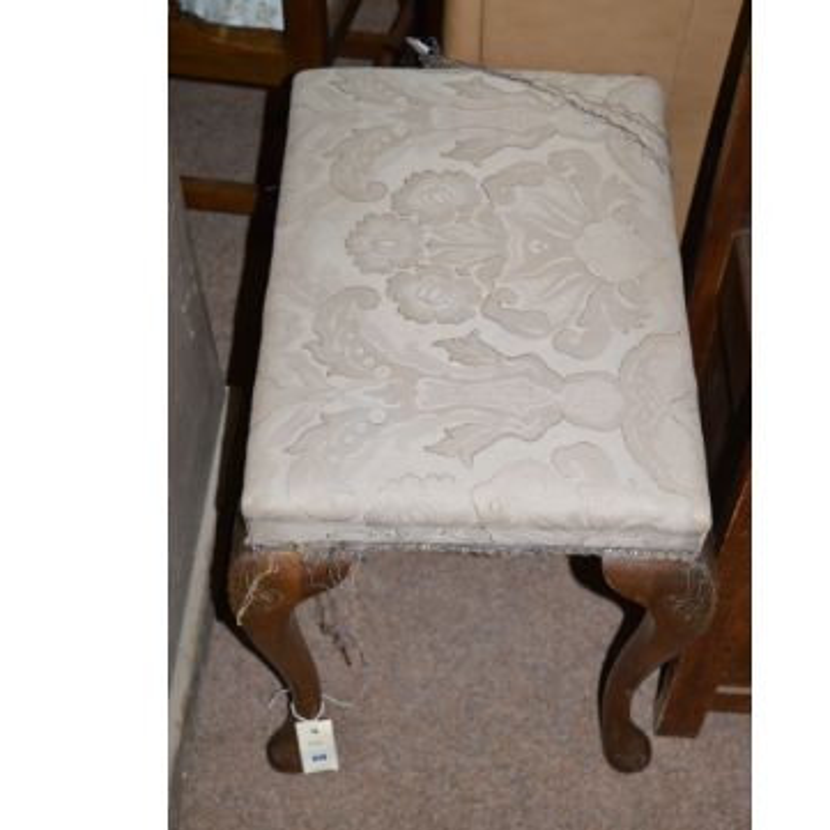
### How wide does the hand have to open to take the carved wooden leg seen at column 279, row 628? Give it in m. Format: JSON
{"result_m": 0.11}

